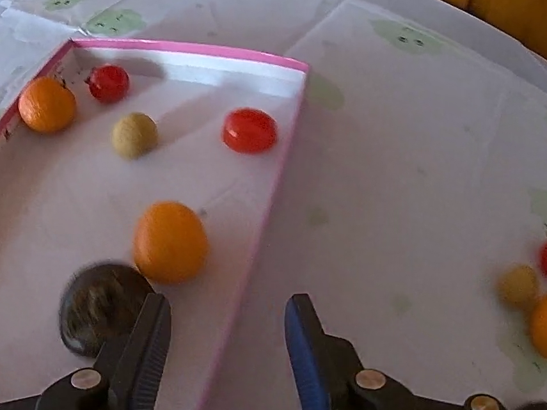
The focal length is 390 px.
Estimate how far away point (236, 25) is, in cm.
30.0
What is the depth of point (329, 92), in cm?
25.3
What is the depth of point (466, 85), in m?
0.252
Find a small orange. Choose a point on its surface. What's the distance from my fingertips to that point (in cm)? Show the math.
Where the fingertips would meet: at (231, 308), depth: about 12.9 cm
Small orange: at (169, 242), depth: about 16.9 cm
Forward = object depth - fingertip depth = 16.9 - 12.9 = 4.0 cm
Right of the fingertips: about -2.6 cm
Down from the fingertips: about -1.8 cm
Total distance = sqrt(forward^2 + right^2 + down^2) = sqrt(4.0^2 + (-2.6)^2 + (-1.8)^2) = 5.1 cm
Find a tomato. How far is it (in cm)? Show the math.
Position in the image: (247, 130)
Edge pixels: (222, 130), (276, 130)
Apparent size = 276 - 222 = 54 px
Real size: about 3.0 cm
Depth = focal length * real size / apparent size = 390 * 3.0 / 54 = 21.7 cm
